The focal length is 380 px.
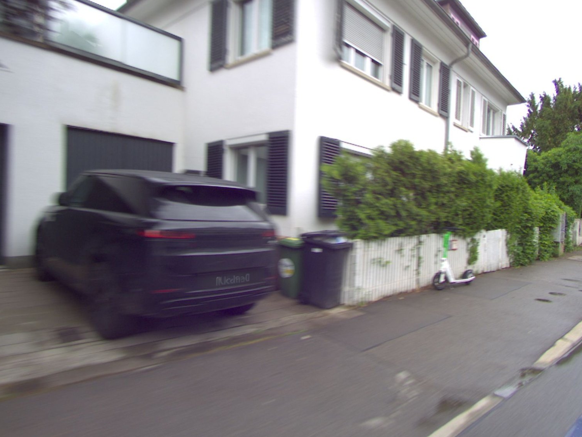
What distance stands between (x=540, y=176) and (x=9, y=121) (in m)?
20.2

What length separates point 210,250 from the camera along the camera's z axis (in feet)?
12.4

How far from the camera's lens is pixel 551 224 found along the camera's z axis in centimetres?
1235

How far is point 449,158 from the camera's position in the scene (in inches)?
308

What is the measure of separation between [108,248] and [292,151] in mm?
3852

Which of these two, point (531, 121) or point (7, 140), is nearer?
point (7, 140)

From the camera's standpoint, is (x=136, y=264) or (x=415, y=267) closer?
(x=136, y=264)

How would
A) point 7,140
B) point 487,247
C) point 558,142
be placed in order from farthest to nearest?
point 558,142 > point 487,247 > point 7,140

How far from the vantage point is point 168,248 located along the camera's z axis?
364cm

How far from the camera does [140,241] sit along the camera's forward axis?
368cm

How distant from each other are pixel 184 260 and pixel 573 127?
2465cm

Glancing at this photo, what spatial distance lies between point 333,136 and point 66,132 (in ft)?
17.2

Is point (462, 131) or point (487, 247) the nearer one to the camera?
point (487, 247)

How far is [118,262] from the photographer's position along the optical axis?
379cm

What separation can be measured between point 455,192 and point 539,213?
15.9 ft

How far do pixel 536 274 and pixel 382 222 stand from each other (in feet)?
17.4

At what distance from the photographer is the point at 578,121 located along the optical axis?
2128 centimetres

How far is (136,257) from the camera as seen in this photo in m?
3.71

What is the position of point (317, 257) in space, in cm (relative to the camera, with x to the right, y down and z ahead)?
(40, 56, 578)

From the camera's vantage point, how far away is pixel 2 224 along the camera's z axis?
708cm

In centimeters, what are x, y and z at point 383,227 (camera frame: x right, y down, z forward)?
(151, 14, 624)

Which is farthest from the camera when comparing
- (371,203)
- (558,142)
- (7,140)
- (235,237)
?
(558,142)

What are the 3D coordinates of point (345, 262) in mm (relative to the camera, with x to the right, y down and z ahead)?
(871, 665, 6104)
